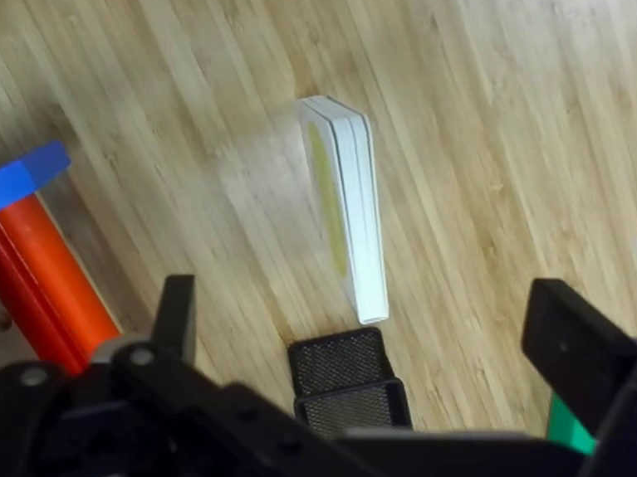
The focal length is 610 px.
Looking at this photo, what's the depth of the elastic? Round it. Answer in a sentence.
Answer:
I can't tell, because I don't see any elastic.
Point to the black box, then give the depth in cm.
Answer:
(344, 367), 38 centimeters
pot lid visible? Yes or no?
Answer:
no
